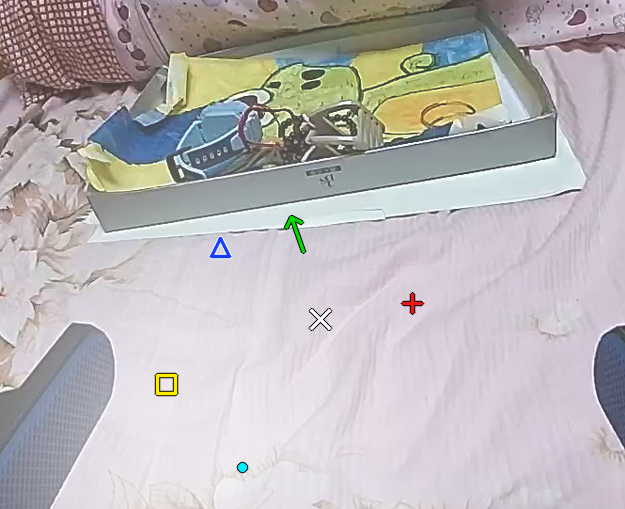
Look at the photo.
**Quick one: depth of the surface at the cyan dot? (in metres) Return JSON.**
{"value_m": 0.244}

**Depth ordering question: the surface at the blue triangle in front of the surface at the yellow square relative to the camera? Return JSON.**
{"value": false}

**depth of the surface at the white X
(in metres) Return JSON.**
{"value_m": 0.307}

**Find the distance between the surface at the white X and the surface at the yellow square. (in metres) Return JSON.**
{"value_m": 0.088}

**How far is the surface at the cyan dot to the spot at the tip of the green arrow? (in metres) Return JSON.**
{"value_m": 0.189}

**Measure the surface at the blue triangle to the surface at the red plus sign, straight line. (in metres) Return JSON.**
{"value_m": 0.142}

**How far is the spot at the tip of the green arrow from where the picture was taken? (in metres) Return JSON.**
{"value_m": 0.390}

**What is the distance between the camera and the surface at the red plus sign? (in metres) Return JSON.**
{"value_m": 0.300}

